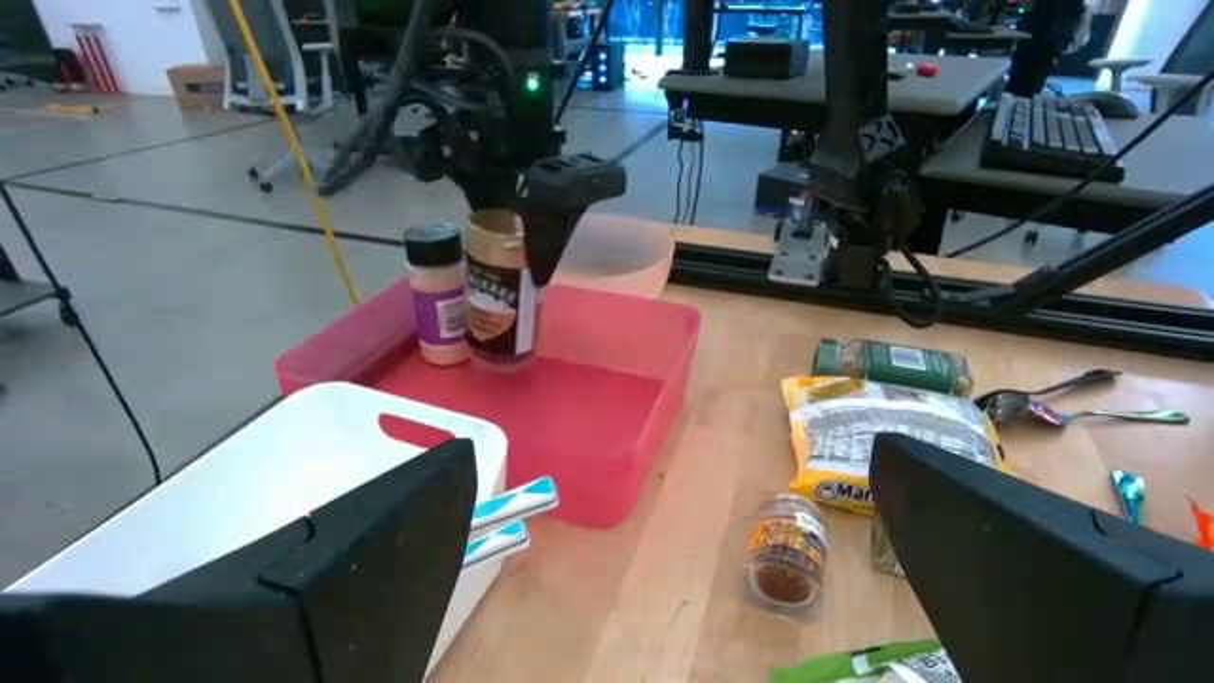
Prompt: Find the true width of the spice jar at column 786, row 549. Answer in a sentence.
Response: The real-world width of the spice jar at column 786, row 549 is close to 1.5 inches.

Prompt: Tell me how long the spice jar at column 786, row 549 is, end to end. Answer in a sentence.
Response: In real life, the spice jar at column 786, row 549 is about 2.3 inches long.

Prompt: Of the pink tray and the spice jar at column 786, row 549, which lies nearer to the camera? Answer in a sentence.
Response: Comparing how far the pink tray and the spice jar at column 786, row 549 are from the camera, the nearer is the spice jar.

